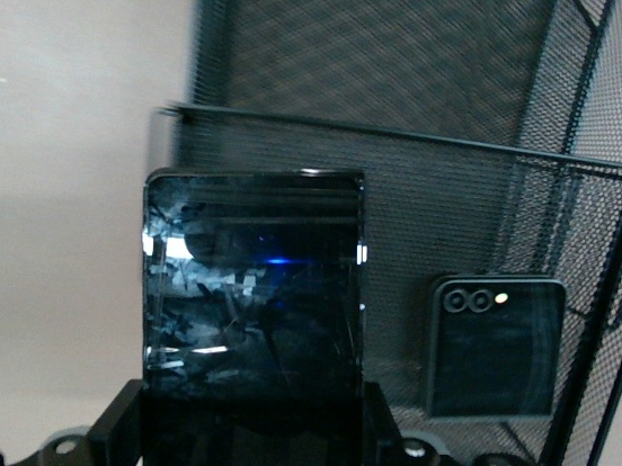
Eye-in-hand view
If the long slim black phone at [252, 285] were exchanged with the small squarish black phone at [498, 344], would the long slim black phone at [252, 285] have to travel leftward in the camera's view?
No.
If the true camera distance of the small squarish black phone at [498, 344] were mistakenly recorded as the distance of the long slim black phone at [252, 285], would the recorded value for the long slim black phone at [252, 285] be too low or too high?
Too high.
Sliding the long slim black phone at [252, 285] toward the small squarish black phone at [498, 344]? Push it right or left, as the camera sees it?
Right.
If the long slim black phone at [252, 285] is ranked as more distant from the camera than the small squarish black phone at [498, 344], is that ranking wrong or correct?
Wrong.
